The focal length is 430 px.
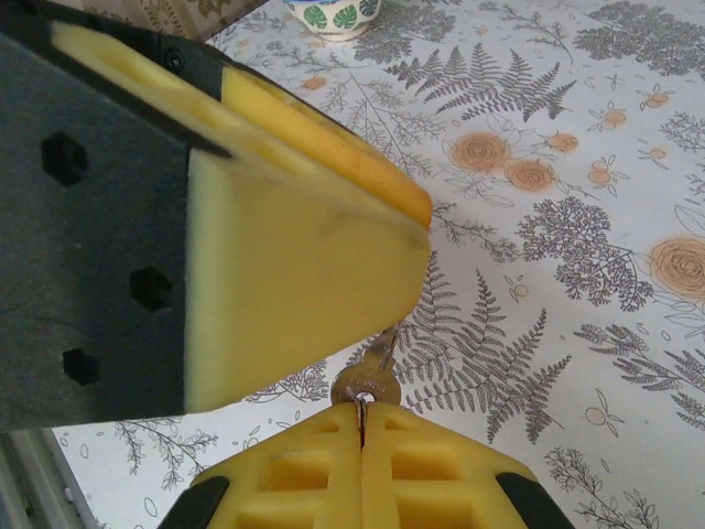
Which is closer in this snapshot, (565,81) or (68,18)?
(68,18)

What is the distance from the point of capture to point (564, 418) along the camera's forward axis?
0.20 meters

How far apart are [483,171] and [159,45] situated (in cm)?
23.8

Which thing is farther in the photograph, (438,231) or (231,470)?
(438,231)

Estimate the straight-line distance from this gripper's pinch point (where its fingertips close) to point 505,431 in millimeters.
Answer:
139

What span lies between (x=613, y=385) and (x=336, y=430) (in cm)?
18.3

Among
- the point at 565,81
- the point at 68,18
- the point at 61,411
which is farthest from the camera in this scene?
the point at 565,81

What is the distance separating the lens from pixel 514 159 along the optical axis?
29.9 cm

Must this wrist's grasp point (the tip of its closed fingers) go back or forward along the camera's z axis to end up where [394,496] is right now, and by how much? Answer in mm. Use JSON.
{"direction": "back", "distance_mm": 33}

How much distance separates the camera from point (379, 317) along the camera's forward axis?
0.07m

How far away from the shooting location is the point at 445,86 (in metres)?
0.36

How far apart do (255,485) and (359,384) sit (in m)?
0.04

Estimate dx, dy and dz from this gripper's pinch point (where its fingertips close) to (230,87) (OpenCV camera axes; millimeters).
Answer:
(-32, -79, 11)

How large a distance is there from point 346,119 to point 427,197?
0.897ft

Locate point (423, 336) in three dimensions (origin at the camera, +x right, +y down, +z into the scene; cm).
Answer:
(3.8, 4.0, 23.9)

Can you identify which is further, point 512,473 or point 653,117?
point 653,117

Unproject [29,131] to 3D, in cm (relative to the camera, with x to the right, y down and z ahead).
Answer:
(-3.6, -1.4, 4.6)

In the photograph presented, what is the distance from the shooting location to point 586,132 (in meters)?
0.30

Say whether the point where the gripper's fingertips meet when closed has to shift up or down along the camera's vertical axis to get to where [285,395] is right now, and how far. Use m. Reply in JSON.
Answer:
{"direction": "down", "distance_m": 0.036}

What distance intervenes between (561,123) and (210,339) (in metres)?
0.33

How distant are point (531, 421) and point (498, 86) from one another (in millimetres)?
263

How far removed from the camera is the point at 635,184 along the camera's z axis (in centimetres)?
27.0

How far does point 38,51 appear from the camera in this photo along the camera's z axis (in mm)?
45

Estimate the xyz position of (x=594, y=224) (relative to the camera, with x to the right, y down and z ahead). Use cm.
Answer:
(14.5, -2.4, 25.9)

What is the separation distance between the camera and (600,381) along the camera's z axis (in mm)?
209

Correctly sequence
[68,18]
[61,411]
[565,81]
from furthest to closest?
[565,81], [68,18], [61,411]

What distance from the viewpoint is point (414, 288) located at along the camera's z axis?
76 mm
